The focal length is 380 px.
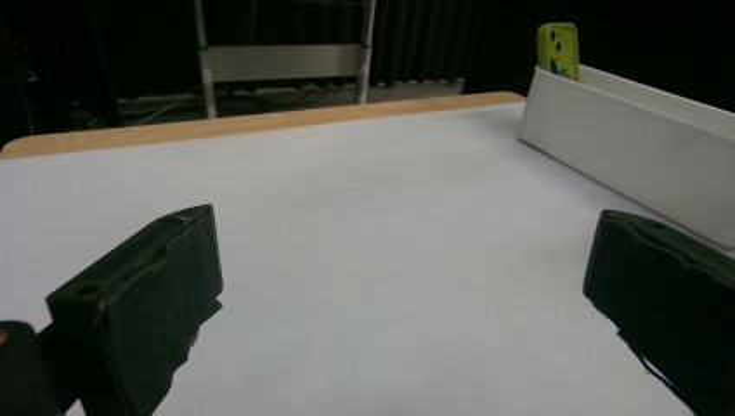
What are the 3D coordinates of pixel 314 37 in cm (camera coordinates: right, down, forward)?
(-30.1, -97.5, 213.2)

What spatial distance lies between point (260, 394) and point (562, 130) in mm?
431

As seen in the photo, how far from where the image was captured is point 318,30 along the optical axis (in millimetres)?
2118

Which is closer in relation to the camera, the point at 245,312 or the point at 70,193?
the point at 245,312

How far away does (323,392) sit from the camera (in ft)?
0.66

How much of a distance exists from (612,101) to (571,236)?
0.538 feet

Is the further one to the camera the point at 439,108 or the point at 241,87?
the point at 241,87

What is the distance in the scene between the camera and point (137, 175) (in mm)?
347

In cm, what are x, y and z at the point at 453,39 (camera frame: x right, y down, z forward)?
(60.1, -119.1, 262.9)

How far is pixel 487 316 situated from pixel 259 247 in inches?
6.85

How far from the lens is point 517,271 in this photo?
29.8cm

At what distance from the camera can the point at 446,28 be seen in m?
2.55

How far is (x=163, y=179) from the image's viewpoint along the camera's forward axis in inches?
13.63

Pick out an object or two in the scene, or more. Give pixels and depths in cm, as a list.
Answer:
- tray (624,148): 39.7 cm

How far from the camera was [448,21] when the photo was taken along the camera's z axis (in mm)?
2528

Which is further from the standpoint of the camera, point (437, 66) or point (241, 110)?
point (437, 66)

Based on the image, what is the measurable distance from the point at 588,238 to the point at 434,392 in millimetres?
228

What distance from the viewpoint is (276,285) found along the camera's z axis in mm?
259
